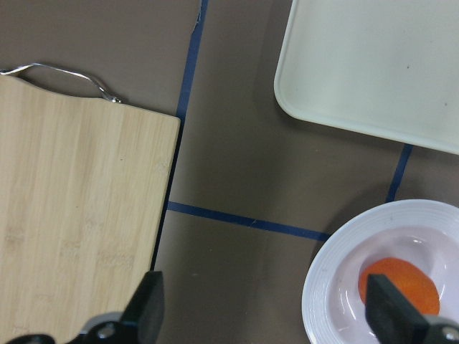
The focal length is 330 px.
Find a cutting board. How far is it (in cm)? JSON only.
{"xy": [84, 161], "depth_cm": 34.3}
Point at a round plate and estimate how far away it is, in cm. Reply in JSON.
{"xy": [414, 231], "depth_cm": 36.6}
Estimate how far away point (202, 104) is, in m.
0.347
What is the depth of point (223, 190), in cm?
36.5
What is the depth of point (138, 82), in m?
0.341
